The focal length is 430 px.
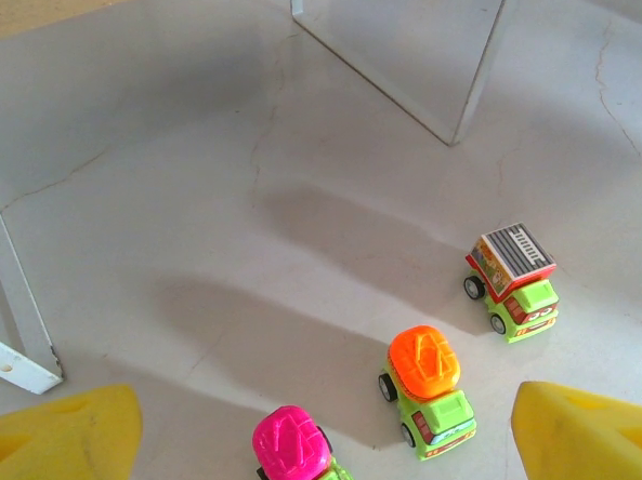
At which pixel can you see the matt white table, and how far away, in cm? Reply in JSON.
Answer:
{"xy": [243, 204], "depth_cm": 26.7}

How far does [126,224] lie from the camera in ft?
0.845

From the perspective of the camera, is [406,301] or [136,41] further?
[136,41]

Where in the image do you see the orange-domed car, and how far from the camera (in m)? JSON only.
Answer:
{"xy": [429, 388], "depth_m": 0.171}

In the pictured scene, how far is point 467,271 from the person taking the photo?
243 millimetres

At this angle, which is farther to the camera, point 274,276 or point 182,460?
point 274,276

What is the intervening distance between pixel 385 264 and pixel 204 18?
11.72 inches

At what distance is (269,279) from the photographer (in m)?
0.238

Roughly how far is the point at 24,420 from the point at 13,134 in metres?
0.300

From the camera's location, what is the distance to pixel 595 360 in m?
0.215

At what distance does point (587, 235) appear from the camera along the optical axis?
10.19 inches

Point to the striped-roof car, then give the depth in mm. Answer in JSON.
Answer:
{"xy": [515, 272], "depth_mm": 201}

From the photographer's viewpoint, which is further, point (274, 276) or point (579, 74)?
point (579, 74)

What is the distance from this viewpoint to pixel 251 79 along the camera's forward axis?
1.113 ft

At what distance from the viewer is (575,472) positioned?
7.2 centimetres

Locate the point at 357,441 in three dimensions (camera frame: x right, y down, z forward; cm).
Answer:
(1.7, 9.2, 19.1)

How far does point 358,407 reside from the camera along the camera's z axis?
20.0 cm

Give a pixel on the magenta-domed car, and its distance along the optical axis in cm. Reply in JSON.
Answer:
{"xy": [295, 453], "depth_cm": 15.6}

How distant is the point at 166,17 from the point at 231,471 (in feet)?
1.255

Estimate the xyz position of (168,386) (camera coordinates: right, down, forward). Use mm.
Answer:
(-74, 71, 203)

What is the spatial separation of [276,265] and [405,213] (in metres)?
0.087
